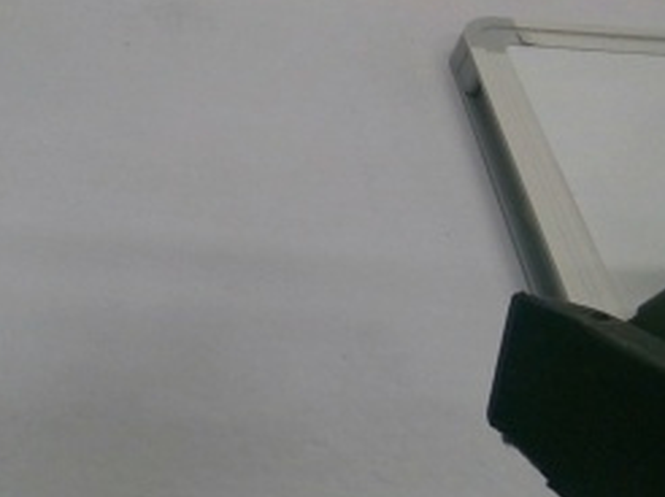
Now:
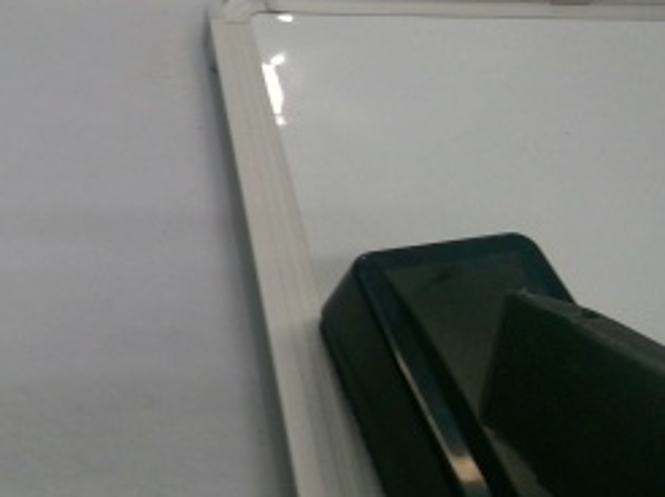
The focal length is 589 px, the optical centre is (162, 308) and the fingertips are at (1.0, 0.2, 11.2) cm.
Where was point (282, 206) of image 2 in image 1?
[570, 220]
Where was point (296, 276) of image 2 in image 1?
[596, 284]
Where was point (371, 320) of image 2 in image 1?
out of view
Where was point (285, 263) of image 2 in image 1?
[584, 271]
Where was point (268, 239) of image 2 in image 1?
[566, 248]
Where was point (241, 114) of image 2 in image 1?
[518, 137]
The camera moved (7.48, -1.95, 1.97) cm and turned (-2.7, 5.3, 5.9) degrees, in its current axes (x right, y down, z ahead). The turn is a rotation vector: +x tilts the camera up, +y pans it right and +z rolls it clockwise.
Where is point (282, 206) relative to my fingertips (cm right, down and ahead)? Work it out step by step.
Match in image 1: (570, 220)
Lens distortion: small
Corrected for the turn = (570, 220) rotated by (2.7, -5.3, -5.9) degrees = (486, 160)
Disparity in x = 486 - 282 = 204 px
Pixels from centre = 486 - 162 = 324 px
Depth = (focal length * move right - pixels from centre * move ahead) / disparity = (589 * 7.48 - 324 * 1.97) / 204 = (4405.72 - 638.28) / 204 = 3767.44 / 204 = 18.5 cm
Right of the camera = (x - centre x) * depth / focal length = (282 - 162) * 18.5 / 589 = 3.8 cm
Down from the camera = (y - centre y) * depth / focal length = (206 - 308) * 18.5 / 589 = -3.2 cm
Offset = (right, down, depth) - fingertips = (3.8, -3.2, 18.5) - (1.0, 0.2, 11.2) = (2.8, -3.4, 7.3) cm
Would the fingertips close on that exact spot? no
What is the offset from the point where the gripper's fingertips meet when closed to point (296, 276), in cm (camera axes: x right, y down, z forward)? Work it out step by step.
Match in image 1: (596, 284)
Lens distortion: small
Corrected for the turn = (596, 284) rotated by (2.7, -5.3, -5.9) degrees = (513, 219)
Disparity in x = 513 - 296 = 217 px
Pixels from centre = 513 - 162 = 351 px
Depth = (focal length * move right - pixels from centre * move ahead) / disparity = (589 * 7.48 - 351 * 1.97) / 217 = (4405.72 - 691.47) / 217 = 3714.25 / 217 = 17.1 cm
Right of the camera = (x - centre x) * depth / focal length = (296 - 162) * 17.1 / 589 = 3.9 cm
Down from the camera = (y - centre y) * depth / focal length = (276 - 308) * 17.1 / 589 = -0.9 cm
Offset = (right, down, depth) - fingertips = (3.9, -0.9, 17.1) - (1.0, 0.2, 11.2) = (2.9, -1.1, 5.9) cm
Would the fingertips close on that exact spot? no
